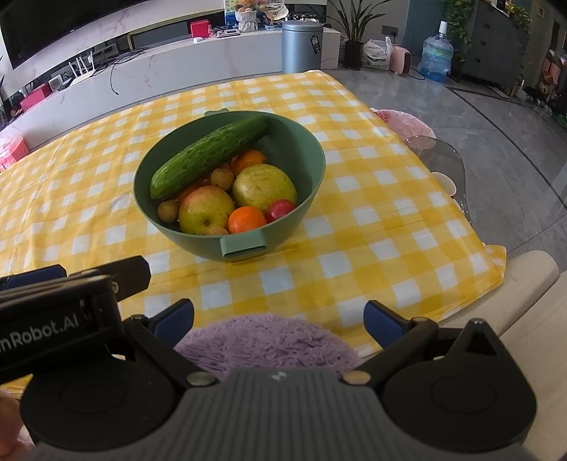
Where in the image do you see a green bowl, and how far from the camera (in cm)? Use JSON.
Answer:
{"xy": [305, 160], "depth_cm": 27.9}

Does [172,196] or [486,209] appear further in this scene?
[486,209]

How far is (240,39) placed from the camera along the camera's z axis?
4.180 ft

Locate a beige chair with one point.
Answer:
(525, 284)

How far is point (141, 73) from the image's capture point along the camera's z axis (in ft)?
4.104

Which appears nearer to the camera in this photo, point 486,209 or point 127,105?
point 486,209

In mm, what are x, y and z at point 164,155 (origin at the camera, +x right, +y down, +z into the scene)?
(-132, -97, 277)

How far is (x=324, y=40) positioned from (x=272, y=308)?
71.68 inches

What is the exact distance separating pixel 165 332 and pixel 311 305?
160mm

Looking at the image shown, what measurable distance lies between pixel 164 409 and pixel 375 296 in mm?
230

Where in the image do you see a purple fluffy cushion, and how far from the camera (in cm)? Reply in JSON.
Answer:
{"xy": [269, 344], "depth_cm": 13.9}

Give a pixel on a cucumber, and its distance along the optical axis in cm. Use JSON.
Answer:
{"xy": [209, 156], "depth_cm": 25.1}

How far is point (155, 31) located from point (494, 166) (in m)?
2.235

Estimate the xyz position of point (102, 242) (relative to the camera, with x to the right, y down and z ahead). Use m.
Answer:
(-0.225, 0.003, 0.285)

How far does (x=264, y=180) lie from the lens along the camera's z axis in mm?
250

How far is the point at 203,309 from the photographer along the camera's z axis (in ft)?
0.785

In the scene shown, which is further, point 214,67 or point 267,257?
point 214,67

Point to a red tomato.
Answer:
(280, 210)

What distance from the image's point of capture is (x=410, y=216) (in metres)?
0.296

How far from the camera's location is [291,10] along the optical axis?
1.345 metres

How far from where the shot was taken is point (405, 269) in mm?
256

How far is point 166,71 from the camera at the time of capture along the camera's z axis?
4.275 feet

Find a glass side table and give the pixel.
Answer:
(439,156)
